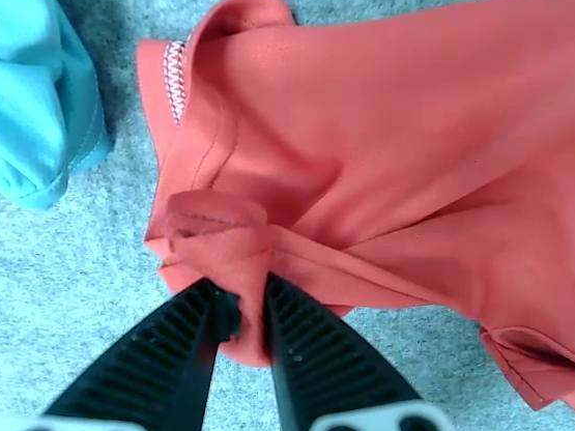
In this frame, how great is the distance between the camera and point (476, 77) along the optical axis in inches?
5.98

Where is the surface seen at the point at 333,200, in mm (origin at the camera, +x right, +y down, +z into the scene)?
(16, -5, 169)

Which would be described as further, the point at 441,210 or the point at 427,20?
the point at 441,210

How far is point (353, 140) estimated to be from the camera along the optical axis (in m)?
0.161

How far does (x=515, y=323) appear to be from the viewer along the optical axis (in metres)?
0.206

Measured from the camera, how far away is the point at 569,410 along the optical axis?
267 millimetres

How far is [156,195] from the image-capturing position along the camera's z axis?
173 mm

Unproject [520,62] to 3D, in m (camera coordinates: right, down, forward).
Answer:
(0.072, -0.047, 0.150)

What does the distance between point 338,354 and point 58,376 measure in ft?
0.641

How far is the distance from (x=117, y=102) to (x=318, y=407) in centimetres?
12.9

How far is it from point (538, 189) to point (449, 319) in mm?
78

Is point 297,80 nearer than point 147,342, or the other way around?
point 147,342

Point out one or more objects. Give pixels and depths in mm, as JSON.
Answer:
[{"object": "teal shirt", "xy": [16, 84], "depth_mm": 122}]

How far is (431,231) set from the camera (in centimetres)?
18.0

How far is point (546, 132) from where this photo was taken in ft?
0.530

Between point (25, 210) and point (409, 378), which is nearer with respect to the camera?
point (25, 210)

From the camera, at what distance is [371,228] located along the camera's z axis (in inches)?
6.91

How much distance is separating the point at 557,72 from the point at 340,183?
0.247 feet
